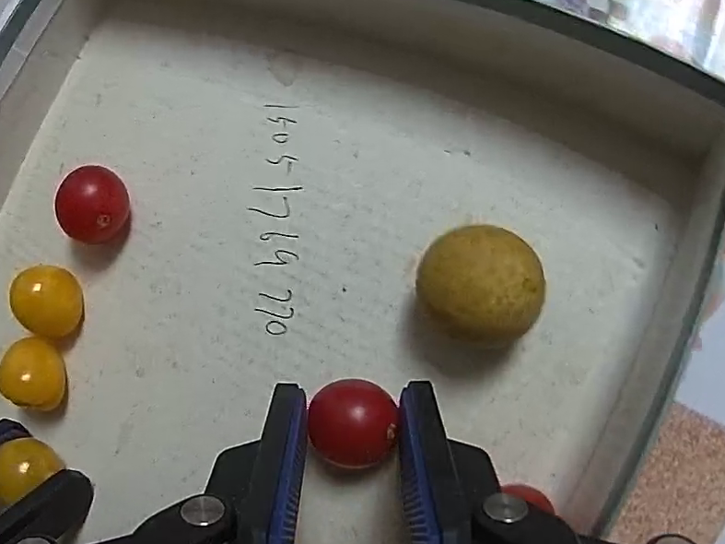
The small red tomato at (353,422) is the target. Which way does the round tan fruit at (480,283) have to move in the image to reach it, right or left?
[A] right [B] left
B
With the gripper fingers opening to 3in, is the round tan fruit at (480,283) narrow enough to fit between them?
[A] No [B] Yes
B
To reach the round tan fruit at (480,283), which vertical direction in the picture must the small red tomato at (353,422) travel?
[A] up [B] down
A
